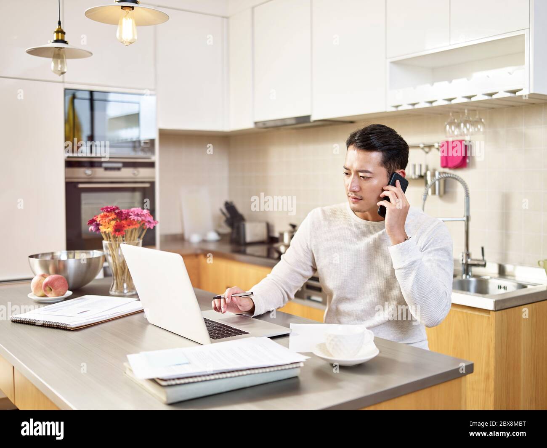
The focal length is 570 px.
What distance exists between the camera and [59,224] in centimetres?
338

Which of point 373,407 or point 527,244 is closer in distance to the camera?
point 373,407

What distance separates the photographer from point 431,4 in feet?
8.41

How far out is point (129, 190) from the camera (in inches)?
143

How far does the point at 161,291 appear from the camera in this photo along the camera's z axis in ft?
4.94

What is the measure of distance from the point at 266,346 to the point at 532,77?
5.31 ft

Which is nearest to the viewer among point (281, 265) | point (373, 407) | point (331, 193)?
point (373, 407)

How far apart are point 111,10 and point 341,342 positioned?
125 cm

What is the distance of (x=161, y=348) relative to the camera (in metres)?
1.43

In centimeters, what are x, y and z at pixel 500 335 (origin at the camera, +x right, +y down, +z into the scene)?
(89, 43, 221)

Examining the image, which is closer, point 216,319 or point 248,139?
point 216,319

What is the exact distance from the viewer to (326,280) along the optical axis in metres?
1.94

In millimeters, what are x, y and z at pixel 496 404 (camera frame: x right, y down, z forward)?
(877, 711, 2227)

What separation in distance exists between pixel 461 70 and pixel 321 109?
79 centimetres

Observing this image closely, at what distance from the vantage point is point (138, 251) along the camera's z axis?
155 centimetres

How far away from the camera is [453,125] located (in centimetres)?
265

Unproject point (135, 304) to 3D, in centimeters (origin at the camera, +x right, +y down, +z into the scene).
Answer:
(-46, 27, 191)

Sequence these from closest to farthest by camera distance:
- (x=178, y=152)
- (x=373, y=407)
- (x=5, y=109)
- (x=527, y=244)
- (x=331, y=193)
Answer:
(x=373, y=407) < (x=527, y=244) < (x=5, y=109) < (x=331, y=193) < (x=178, y=152)

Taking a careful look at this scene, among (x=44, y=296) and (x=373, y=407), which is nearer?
(x=373, y=407)

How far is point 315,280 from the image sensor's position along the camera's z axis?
10.1 ft

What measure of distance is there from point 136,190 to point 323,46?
4.88 feet

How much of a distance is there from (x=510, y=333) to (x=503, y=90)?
38.5 inches
